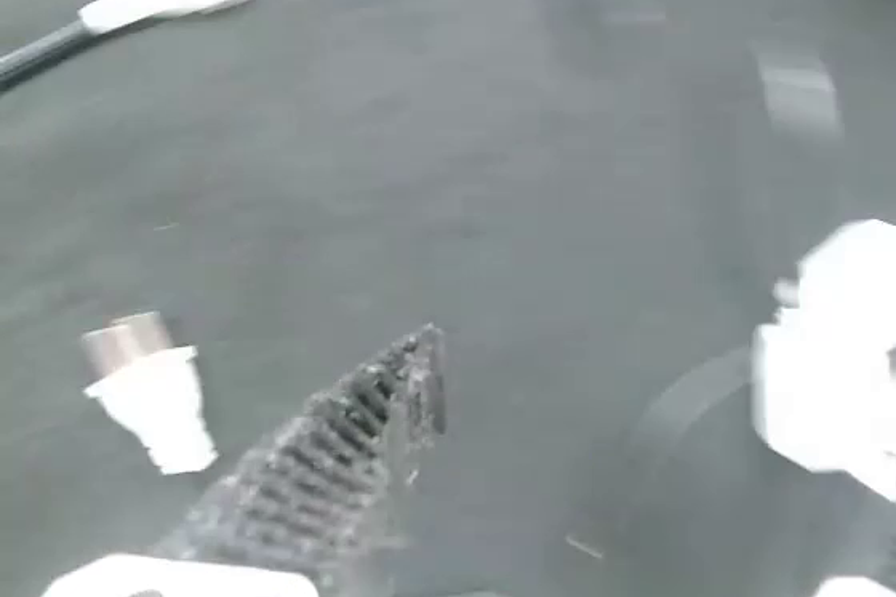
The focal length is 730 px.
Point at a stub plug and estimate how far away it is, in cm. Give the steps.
Pixel: (152, 400)
Opposite edges: (128, 315), (162, 473)
Apparent span = √((162 − 128)² + (473 − 315)²) = 162 px
Physical span ≈ 5.5 cm
Distance = focal length × physical span / apparent span = 730 × 5.5 / 162 = 24.8 cm
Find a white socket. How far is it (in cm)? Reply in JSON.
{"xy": [864, 360], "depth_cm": 30.6}
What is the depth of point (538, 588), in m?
0.27
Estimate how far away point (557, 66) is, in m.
0.29
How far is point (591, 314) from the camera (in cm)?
28.7
